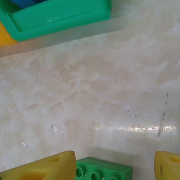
From the hand's current position, the green lego @ 101,179 is to the left.
The approach-axis offset between the TCP and the green lego @ 101,179 is 2.5 centimetres.
Looking through the wrist camera, the vertical separation between the gripper's forward line and the green lego @ 101,179 is 4.9 centimetres down.
